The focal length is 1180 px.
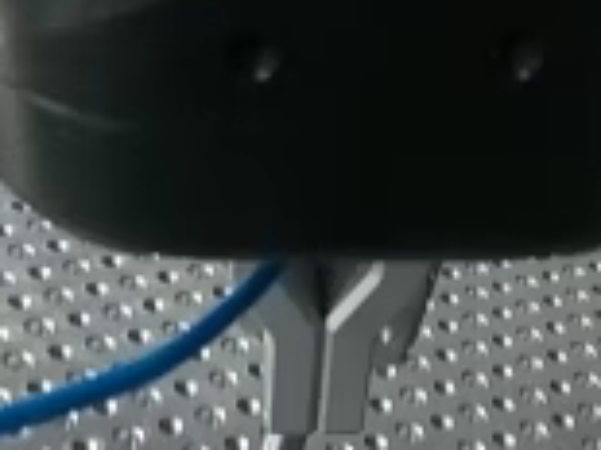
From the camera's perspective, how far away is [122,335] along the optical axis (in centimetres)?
36.9

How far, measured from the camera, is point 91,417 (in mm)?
330

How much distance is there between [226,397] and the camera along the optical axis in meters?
0.35

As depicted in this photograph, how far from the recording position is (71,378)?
0.35 m

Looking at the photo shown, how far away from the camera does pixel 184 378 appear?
0.36 meters

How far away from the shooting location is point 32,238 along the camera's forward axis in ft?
1.34

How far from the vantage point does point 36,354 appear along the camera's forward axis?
348mm

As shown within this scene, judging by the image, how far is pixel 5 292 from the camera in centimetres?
37.3
